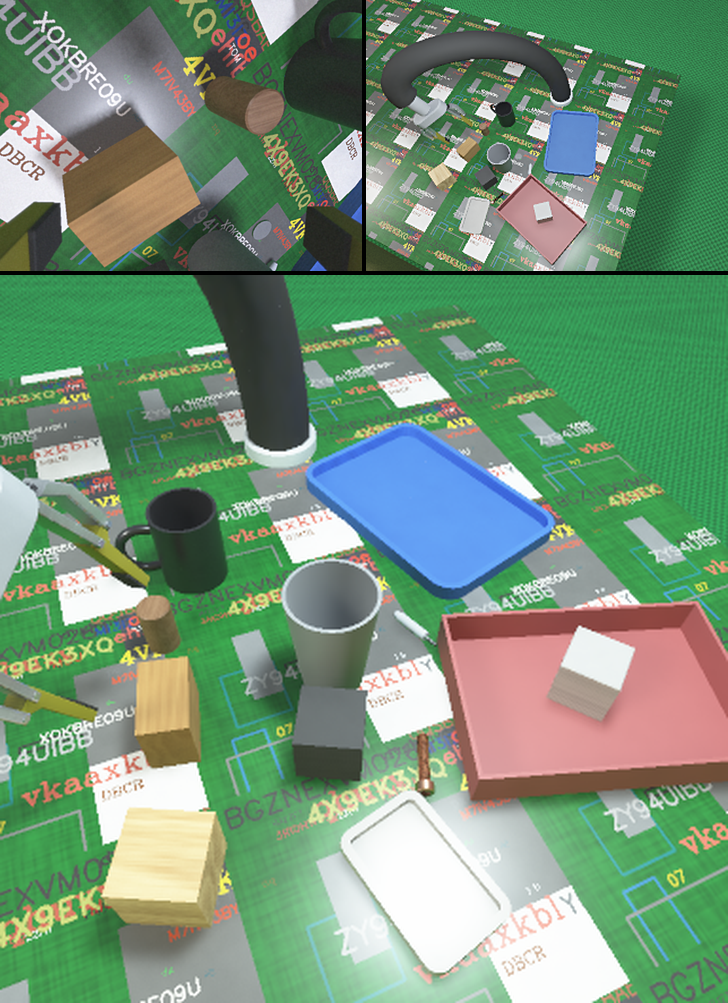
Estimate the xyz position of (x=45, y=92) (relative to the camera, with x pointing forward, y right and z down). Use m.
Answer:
(0.161, -0.083, -0.027)

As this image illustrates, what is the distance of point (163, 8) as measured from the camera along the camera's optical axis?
174mm

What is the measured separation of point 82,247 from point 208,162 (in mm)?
124

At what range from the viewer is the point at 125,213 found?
0.151 metres

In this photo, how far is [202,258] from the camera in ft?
0.811

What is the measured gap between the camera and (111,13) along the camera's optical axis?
0.162 meters

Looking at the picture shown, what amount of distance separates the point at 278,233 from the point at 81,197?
0.810ft

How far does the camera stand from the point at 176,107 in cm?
20.4

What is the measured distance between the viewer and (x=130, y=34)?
171 millimetres

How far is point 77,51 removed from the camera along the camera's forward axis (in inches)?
6.32

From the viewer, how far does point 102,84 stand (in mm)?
174

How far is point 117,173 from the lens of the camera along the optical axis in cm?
16.0

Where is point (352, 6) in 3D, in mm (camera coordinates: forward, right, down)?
(175, 105, -79)

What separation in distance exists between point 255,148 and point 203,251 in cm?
10.6

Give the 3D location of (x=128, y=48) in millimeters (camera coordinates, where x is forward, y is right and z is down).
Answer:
(173, -34, -56)

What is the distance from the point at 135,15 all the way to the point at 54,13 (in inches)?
1.89

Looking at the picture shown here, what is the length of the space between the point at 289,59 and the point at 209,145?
98 millimetres
